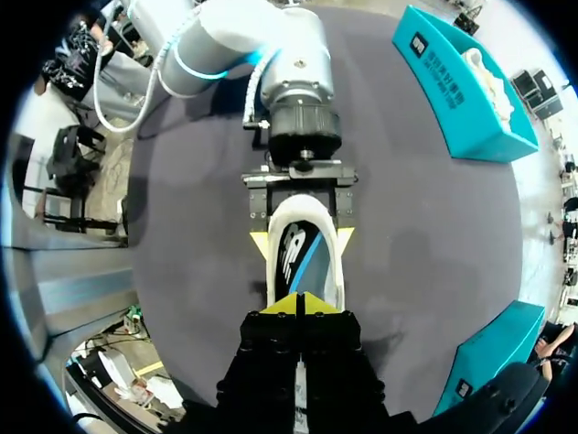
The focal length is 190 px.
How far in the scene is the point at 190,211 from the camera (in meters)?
0.27

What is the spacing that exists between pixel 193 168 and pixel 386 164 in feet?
1.01

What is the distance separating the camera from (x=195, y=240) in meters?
0.27

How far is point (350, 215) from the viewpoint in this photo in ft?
0.72

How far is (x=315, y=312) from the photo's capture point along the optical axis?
9.1 centimetres

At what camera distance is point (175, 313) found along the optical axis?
261 millimetres

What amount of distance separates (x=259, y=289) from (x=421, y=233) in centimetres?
26.3

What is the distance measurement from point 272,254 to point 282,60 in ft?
0.73

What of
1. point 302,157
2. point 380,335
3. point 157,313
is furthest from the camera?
point 157,313

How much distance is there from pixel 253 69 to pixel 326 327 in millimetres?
416

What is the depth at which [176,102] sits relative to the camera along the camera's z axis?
11.76 inches

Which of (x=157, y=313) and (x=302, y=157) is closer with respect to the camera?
(x=302, y=157)

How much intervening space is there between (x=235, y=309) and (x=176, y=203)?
19.2 cm

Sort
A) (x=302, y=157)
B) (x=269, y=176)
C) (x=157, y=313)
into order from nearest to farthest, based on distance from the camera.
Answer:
(x=302, y=157) → (x=269, y=176) → (x=157, y=313)

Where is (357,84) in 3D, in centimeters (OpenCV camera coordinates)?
(12.1, -24.8, 28.0)

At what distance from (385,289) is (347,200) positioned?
152 mm

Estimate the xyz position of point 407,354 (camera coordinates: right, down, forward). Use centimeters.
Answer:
(21.0, 25.0, 23.2)

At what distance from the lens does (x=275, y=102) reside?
201 mm

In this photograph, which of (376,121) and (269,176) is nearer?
(269,176)

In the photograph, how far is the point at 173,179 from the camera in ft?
0.92

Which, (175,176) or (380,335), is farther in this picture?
(175,176)

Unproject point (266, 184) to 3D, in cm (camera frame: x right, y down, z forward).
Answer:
(-2.7, -3.8, 22.5)

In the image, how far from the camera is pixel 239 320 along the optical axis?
10.09 inches
